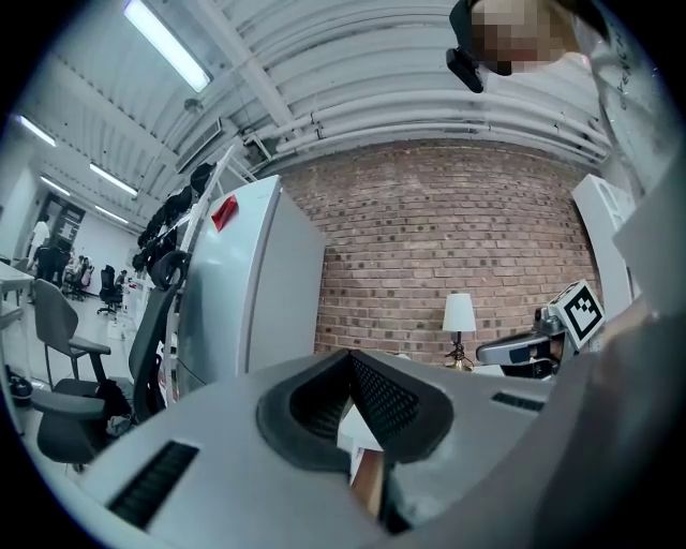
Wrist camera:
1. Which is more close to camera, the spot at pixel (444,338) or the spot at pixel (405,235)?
spot at pixel (444,338)
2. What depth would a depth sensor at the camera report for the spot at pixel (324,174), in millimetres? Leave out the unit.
1344
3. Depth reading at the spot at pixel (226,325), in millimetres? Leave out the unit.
437
